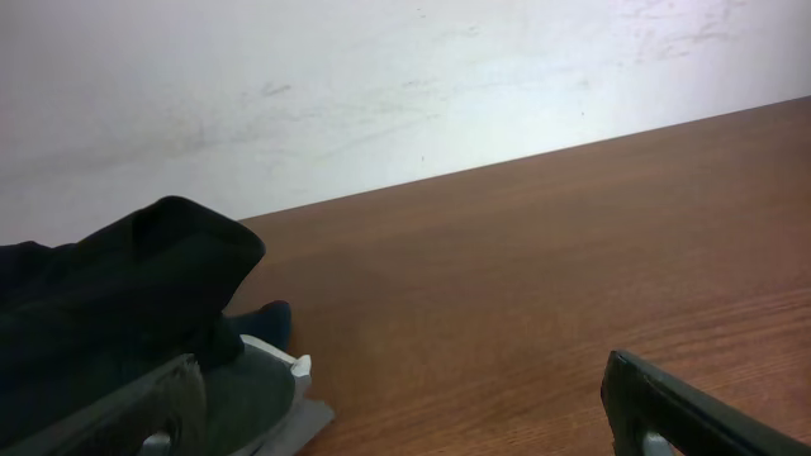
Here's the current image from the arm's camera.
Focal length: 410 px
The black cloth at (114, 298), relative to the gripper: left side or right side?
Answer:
Left.
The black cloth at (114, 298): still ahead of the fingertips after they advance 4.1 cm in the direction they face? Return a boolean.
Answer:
True
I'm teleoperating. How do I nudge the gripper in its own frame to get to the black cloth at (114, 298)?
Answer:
Left by 14.0 cm; down by 4.4 cm; forward by 9.0 cm.
